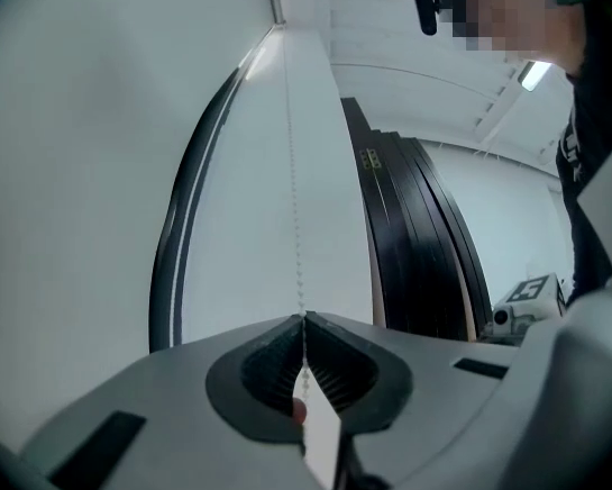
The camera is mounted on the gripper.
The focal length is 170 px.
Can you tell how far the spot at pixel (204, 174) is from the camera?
Estimated at 0.239 m.
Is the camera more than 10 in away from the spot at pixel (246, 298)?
no
